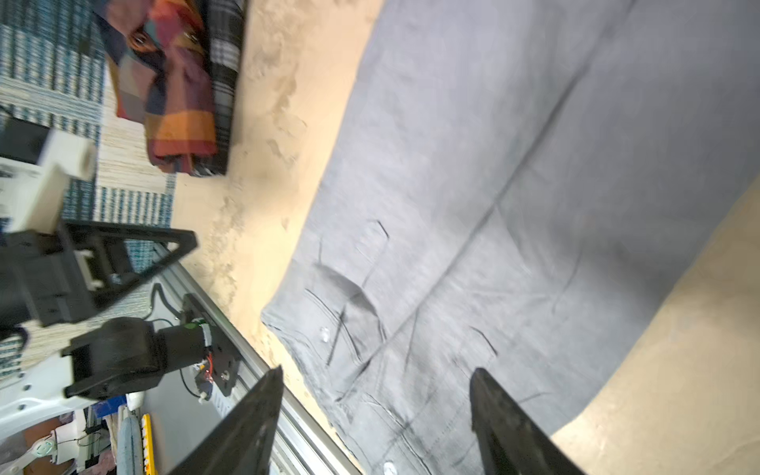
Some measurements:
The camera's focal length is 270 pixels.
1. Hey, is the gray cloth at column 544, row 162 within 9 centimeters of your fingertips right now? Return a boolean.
false
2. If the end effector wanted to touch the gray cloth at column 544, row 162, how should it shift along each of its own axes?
right by 11.0 centimeters / up by 4.9 centimeters / forward by 10.8 centimeters
